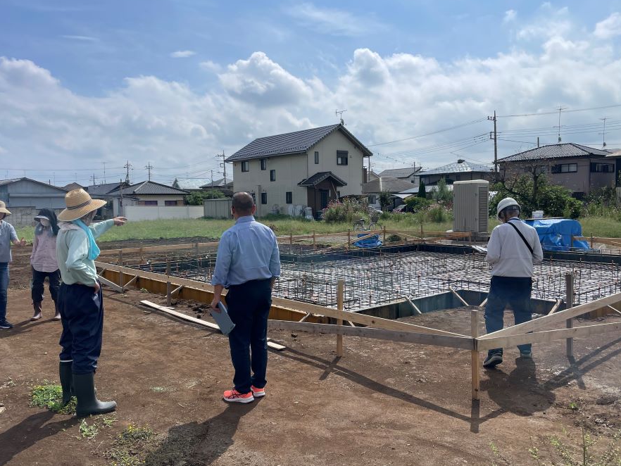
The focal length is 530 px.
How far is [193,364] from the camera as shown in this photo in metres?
4.97

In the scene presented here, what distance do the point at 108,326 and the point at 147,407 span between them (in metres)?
2.93

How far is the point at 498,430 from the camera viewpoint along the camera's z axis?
137 inches

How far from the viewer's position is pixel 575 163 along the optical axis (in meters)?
32.3

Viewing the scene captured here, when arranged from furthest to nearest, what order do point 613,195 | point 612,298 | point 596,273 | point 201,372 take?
1. point 613,195
2. point 596,273
3. point 612,298
4. point 201,372

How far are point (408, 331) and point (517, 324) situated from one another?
98cm

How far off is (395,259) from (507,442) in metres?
9.16

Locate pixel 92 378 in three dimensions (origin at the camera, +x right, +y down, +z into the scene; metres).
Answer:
(-1.54, 1.03, 3.69)

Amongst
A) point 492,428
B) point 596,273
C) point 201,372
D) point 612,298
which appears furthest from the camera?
point 596,273

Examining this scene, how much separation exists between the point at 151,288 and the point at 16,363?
4.13m

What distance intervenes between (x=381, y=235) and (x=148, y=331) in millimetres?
13507

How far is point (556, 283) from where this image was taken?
9128 mm

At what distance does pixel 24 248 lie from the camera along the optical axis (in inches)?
726

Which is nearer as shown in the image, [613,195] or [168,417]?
[168,417]

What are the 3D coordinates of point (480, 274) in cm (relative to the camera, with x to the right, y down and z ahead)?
(320, 79, 995)

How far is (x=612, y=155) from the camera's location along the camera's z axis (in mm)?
24165

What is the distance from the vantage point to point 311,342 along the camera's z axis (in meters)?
5.74

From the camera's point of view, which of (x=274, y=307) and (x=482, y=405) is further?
(x=274, y=307)

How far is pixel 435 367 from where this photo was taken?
15.9 ft

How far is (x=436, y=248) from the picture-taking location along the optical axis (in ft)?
45.5

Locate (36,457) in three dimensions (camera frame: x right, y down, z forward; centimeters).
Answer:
(-164, 134, 312)

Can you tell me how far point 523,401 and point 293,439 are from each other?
1921 millimetres

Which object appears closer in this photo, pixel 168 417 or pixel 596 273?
pixel 168 417
